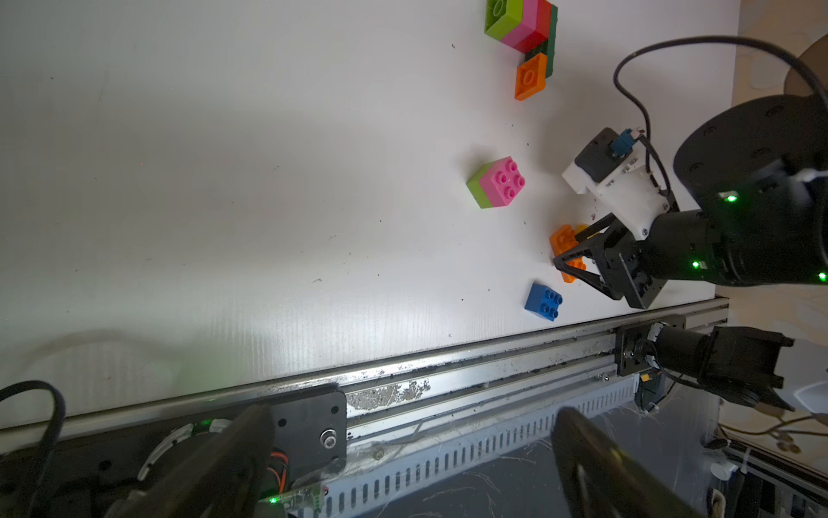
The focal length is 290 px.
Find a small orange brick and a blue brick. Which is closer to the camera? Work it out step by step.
Small orange brick: at (530, 83), depth ≈ 29.8 cm
Blue brick: at (544, 299), depth ≈ 33.2 cm
Depths: 29.8 < 33.2
Closer: small orange brick
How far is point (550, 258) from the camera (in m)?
0.356
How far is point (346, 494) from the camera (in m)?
0.256
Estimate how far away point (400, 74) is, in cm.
25.6
